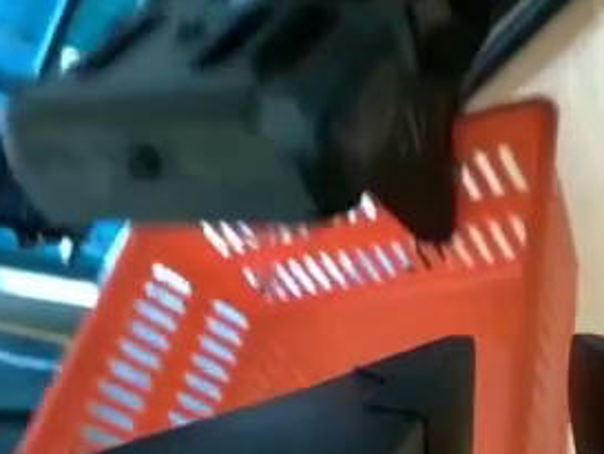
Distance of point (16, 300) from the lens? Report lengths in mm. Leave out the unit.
3868

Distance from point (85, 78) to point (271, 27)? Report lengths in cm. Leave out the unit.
2.8

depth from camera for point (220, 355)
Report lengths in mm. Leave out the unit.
270

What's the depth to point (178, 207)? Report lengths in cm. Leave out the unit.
11.3

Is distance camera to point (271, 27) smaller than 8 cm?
No.

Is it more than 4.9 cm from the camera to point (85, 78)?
Yes.

